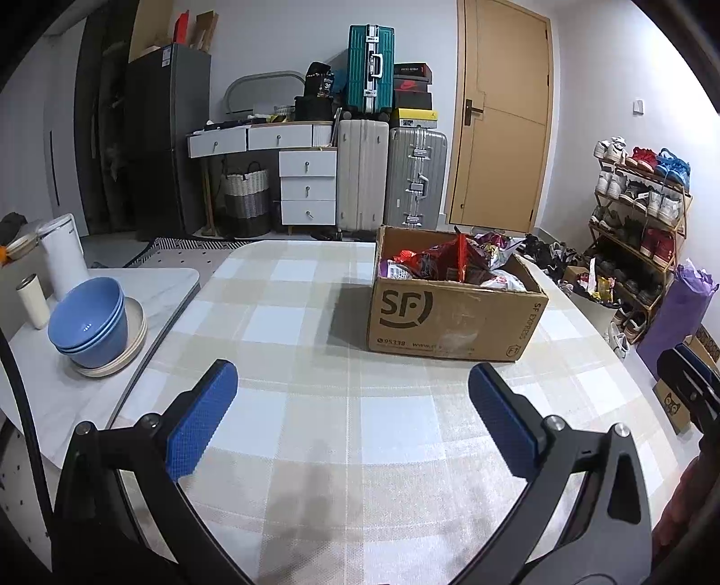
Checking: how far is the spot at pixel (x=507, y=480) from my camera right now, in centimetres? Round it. Around 19 cm.
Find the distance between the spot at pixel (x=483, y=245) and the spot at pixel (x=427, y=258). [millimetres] Around 83 mm.
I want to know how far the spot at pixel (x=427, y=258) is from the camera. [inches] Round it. Around 14 in.
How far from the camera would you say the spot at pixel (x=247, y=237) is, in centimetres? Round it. Around 204 cm.
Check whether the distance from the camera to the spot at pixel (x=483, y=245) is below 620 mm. Yes.
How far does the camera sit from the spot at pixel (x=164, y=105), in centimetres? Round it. Around 141 cm.
